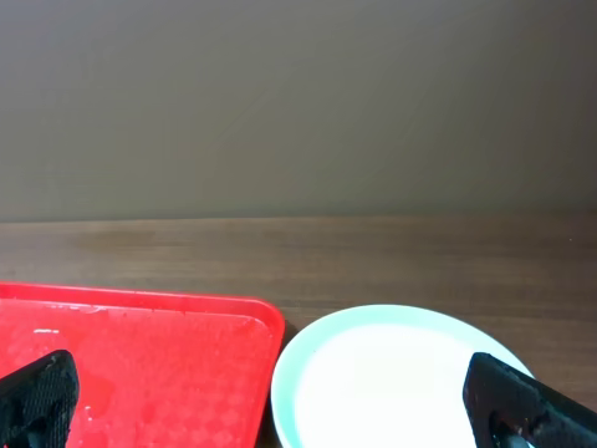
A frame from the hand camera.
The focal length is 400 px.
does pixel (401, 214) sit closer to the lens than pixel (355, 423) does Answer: nope
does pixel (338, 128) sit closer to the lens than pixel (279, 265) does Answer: nope
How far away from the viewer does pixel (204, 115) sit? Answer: 59.5cm
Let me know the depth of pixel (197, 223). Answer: 64.0cm
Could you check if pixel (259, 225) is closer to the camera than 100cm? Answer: yep
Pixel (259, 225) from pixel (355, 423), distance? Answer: 37.2cm
